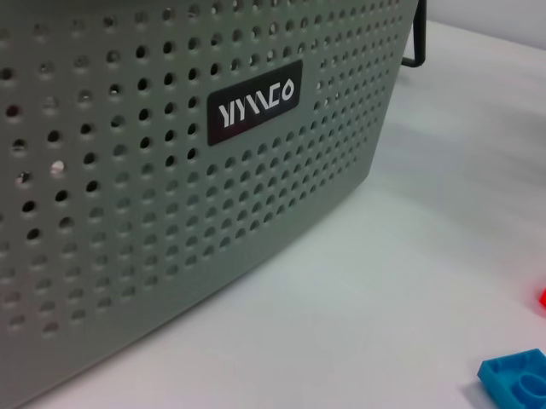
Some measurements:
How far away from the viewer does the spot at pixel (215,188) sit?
approximately 215 mm
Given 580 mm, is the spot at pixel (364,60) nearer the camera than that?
yes
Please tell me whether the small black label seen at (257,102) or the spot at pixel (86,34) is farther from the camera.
the small black label seen at (257,102)
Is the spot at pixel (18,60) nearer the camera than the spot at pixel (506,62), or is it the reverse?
the spot at pixel (18,60)
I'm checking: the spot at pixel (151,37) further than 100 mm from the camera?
yes
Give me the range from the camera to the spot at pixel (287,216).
approximately 276 mm
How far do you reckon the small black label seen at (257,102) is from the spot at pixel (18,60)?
approximately 98 mm
